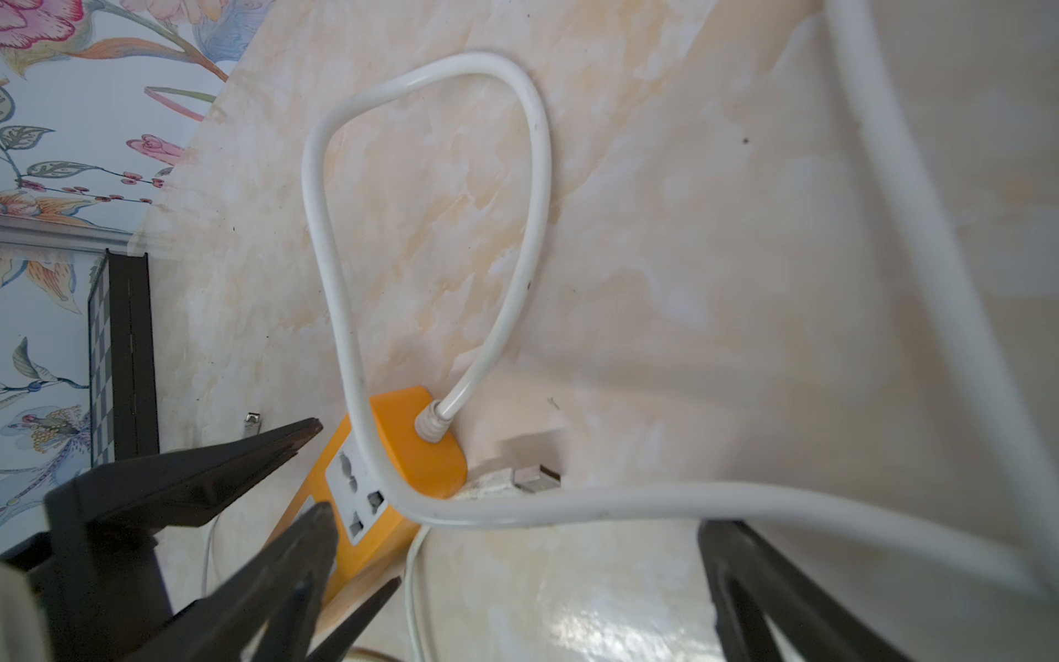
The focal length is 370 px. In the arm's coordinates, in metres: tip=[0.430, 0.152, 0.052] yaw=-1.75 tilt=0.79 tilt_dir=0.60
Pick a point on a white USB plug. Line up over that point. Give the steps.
White USB plug: pixel (536, 476)
Where the gripper would land: (586, 483)
Offset right in the image ~ -0.017 m
Offset up in the image ~ 0.000 m
Image right, in the arm's axes = (cos(yaw), sin(yaw)) = (cos(-1.75), sin(-1.75)) = (-0.178, -0.984)
Image up, in the arm's axes = (-sin(yaw), cos(yaw)) = (0.984, -0.178)
Move = offset right * image right + offset up * image up = -0.017 * (-0.178, -0.984) + 0.000 * (0.984, -0.178) = (0.003, 0.017) m
Goal = tip + move = (0.430, 0.152) + (0.003, 0.017) = (0.433, 0.169) m
Distance to move = sqrt(0.003**2 + 0.017**2) = 0.017 m
Lined up already (within 0.02 m)? 0.017 < 0.02, so yes
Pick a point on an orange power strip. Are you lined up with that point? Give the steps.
Orange power strip: pixel (426, 459)
Where the gripper would land: (586, 483)
Offset right in the image ~ -0.057 m
Offset up in the image ~ 0.002 m
Image right, in the arm's axes = (cos(yaw), sin(yaw)) = (cos(-1.75), sin(-1.75)) = (-0.178, -0.984)
Image up, in the arm's axes = (-sin(yaw), cos(yaw)) = (0.984, -0.178)
Move = offset right * image right + offset up * image up = -0.057 * (-0.178, -0.984) + 0.002 * (0.984, -0.178) = (0.012, 0.056) m
Goal = tip + move = (0.430, 0.152) + (0.012, 0.056) = (0.442, 0.208) m
Distance to move = sqrt(0.012**2 + 0.056**2) = 0.057 m
Lined up (within 0.02 m)? 0.057 >= 0.02, so no
